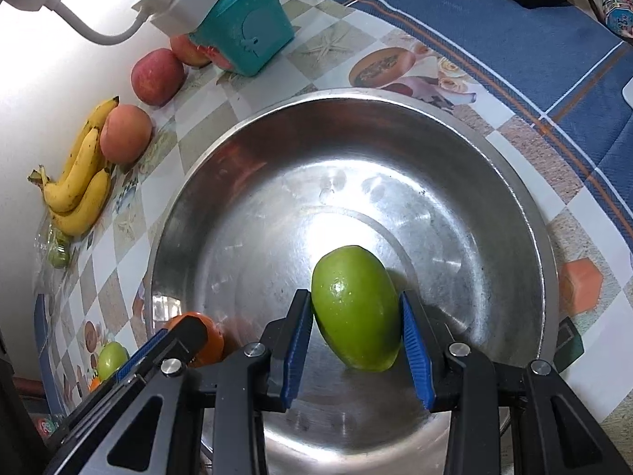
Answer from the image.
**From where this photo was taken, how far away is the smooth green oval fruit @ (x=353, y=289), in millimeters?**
About 106 mm.

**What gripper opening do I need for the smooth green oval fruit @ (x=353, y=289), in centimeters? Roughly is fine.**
About 3 cm.

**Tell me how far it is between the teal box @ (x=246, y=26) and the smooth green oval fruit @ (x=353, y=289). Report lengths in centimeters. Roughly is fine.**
About 23 cm.

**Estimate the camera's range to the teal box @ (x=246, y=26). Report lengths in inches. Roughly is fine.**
About 7 in.

